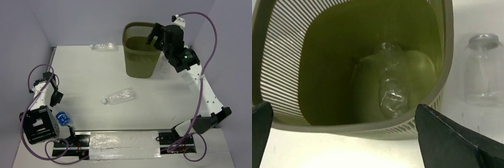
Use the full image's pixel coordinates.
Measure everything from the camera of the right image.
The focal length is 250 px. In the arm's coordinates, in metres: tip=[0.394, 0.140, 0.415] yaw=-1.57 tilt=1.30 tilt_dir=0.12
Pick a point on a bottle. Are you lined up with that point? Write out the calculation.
Bottle: pixel (394, 86)
Where the gripper would land, going straight down: (428, 161)
Offset right in the image ≈ -0.044 m
Offset up in the image ≈ 0.141 m
Image right, in the arm's axes = (cos(yaw), sin(yaw)) = (cos(-1.57), sin(-1.57)) = (0.001, -1.000)
Image up, in the arm's axes = (-sin(yaw), cos(yaw)) = (1.000, 0.001)
Move = offset right × image right + offset up × image up = -0.044 × (0.001, -1.000) + 0.141 × (1.000, 0.001) = (0.141, 0.044) m
Target = tip + move = (0.394, 0.140) + (0.141, 0.044) = (0.535, 0.184) m
Distance to move = √(0.141² + 0.044²) = 0.148 m
Lined up (within 0.02 m)? 0.148 ≥ 0.02, so no
